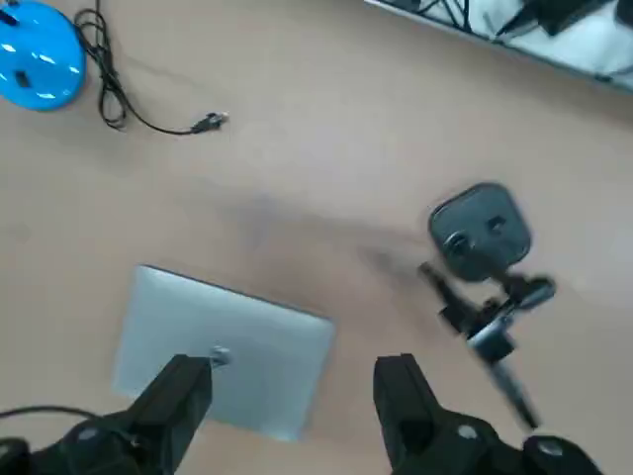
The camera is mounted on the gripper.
From the viewpoint of this photo, the spot at (477, 39) is 511 mm away.
Comparing the spot at (263, 30) and the spot at (38, 408), the more distant object is the spot at (38, 408).
From the lens, the spot at (322, 337) is about 571 mm away.
Taking depth into account, the spot at (340, 252) and the spot at (334, 290) are 57 mm apart.
Going straight from the spot at (38, 408) to the spot at (322, 337) covers 468 mm.
From the spot at (477, 39) to the spot at (160, 19) it is 429 mm.
